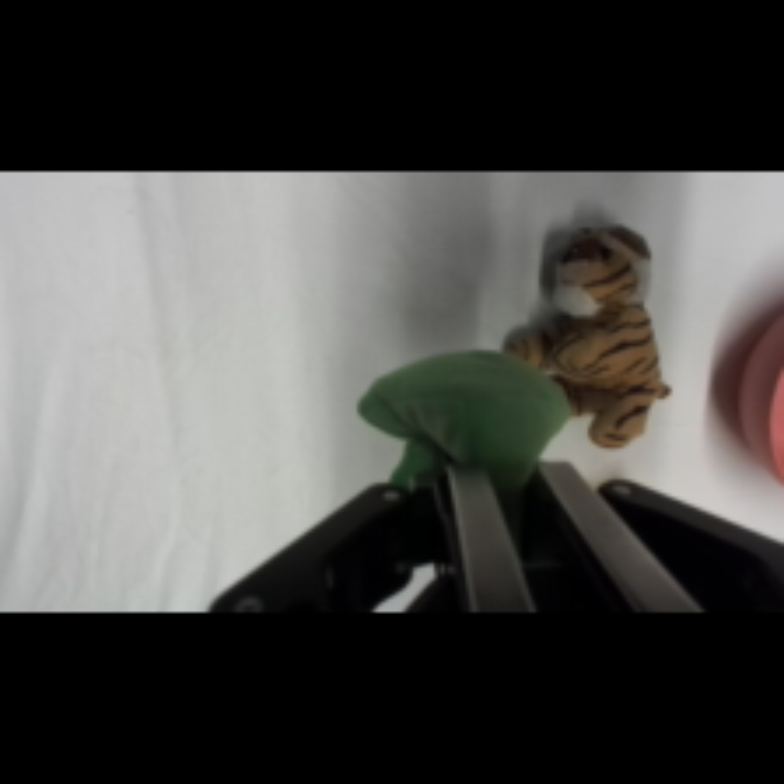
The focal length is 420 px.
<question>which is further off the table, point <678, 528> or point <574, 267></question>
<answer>point <678, 528></answer>
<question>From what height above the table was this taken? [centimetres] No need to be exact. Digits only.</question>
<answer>32</answer>
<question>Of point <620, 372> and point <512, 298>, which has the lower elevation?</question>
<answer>point <512, 298></answer>
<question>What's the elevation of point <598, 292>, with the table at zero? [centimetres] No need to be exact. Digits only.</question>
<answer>5</answer>
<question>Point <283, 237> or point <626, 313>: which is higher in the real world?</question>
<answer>point <626, 313></answer>
